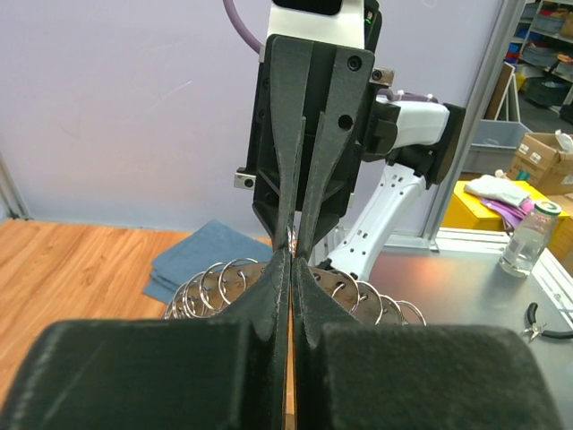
The spot at pixel (284,237) or the spot at pixel (158,124), farther from camera?
The spot at pixel (158,124).

What's the camera depth reading for the spot at pixel (30,243)?
75.4 cm.

The spot at pixel (471,21) vs the spot at pixel (410,219): is the first one nearer the camera?
Yes.

What distance separates the spot at pixel (431,295) from the camera?
70.4 cm.

Please report the distance between the lens and the spot at pixel (500,34).
60.1 cm.

How far apart, point to point, are the spot at pixel (158,124) and the spot at pixel (471,21)?
62.8 cm.

What is the true 3D distance from the spot at pixel (500,34) to the spot at pixel (30,243)?
101.7 cm.

